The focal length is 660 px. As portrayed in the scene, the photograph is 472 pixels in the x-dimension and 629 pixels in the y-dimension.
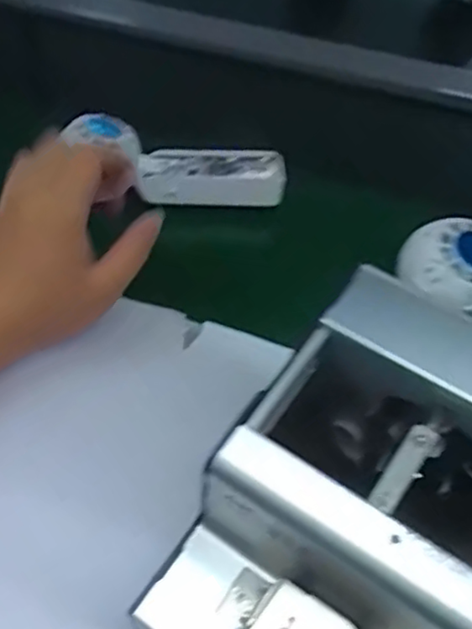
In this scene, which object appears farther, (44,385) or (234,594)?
(44,385)

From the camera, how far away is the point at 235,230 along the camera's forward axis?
543 mm

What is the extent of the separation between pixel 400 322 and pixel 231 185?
0.262 m

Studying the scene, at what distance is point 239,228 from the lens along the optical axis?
54.4cm

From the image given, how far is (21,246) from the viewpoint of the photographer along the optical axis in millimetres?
388

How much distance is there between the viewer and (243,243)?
0.555m

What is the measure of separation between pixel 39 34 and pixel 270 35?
26.3 cm

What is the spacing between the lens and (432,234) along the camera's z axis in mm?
460

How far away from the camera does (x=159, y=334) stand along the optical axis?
1.457ft

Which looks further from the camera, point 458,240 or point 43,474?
point 458,240

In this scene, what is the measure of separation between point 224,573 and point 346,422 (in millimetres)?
105

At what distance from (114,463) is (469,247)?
0.266m

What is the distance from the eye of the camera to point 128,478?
1.341 feet

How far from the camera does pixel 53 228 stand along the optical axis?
0.384 m

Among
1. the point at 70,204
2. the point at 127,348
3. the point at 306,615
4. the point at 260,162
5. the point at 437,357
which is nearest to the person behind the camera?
the point at 306,615

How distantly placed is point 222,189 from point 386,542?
0.342 meters

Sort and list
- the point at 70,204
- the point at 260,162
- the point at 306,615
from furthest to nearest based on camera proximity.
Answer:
the point at 260,162 > the point at 70,204 > the point at 306,615

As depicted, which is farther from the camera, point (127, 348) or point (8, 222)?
point (127, 348)

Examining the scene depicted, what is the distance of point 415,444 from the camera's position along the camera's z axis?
0.276m

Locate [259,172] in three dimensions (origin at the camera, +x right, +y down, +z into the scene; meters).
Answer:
(0.015, -0.106, 0.534)

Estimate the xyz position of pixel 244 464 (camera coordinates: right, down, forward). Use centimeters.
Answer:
(0.3, 5.9, 25.0)

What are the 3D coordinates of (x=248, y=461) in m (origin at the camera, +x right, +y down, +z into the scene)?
(0.004, 0.057, 0.251)

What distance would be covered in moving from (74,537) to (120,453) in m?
0.061
